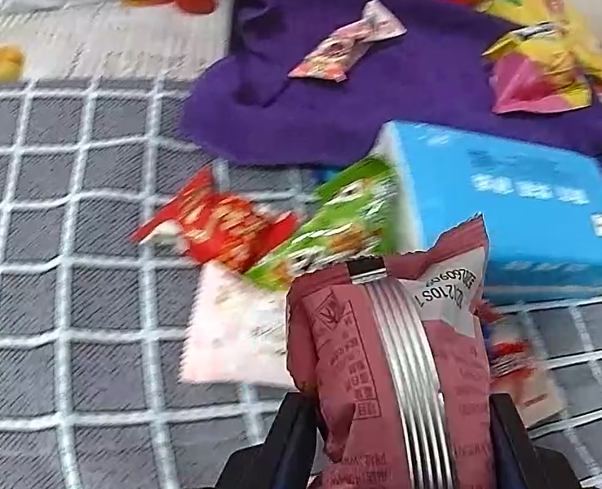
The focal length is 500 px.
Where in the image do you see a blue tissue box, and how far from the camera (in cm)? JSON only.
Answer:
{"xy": [520, 211], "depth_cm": 24.0}

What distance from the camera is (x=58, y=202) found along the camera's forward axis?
25.1 cm

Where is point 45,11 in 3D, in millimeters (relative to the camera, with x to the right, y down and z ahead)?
(-222, -195, 350)

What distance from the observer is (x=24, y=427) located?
0.612 ft

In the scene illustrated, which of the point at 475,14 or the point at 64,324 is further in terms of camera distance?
the point at 475,14

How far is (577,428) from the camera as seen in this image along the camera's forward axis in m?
0.235

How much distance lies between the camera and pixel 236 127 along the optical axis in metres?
0.267

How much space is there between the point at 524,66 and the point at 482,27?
89 millimetres

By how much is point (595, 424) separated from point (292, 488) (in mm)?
235

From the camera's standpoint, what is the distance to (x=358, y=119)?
33.2cm

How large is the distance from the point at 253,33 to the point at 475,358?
31.9 centimetres

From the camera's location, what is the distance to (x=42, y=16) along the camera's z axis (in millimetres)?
345

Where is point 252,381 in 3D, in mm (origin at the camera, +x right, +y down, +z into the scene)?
(-23, 60, 217)

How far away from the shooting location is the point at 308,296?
0.120 meters

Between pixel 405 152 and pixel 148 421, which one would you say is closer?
pixel 148 421

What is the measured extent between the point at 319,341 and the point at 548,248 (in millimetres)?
177

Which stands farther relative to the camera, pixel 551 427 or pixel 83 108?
pixel 83 108

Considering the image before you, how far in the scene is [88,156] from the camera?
0.886 feet

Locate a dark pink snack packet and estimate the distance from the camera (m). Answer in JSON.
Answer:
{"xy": [390, 398], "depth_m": 0.091}
